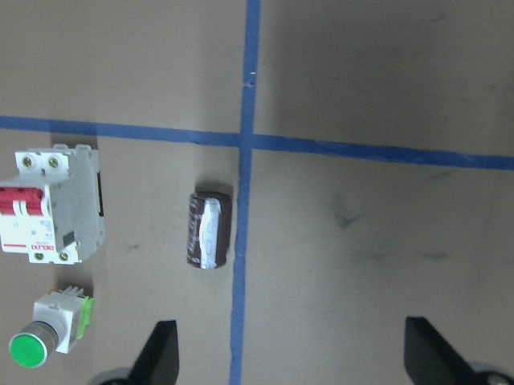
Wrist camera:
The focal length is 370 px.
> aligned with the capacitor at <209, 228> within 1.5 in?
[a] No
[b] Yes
[a]
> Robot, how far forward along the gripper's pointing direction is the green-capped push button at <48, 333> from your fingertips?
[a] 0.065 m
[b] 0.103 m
[b]
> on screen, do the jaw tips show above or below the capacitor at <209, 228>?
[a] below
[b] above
[a]
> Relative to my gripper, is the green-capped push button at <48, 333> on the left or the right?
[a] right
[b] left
[b]
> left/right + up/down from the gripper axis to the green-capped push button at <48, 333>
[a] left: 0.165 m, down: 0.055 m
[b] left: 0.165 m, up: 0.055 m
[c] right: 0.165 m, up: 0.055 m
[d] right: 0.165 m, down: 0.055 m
[a]
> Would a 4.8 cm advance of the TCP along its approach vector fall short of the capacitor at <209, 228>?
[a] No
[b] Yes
[b]
